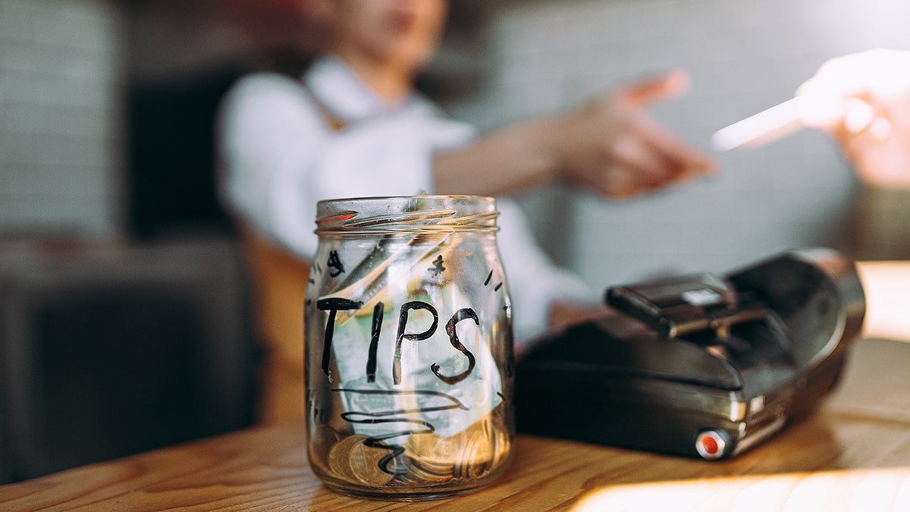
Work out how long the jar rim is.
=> 8.2 centimetres
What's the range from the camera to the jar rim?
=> 48.9 centimetres
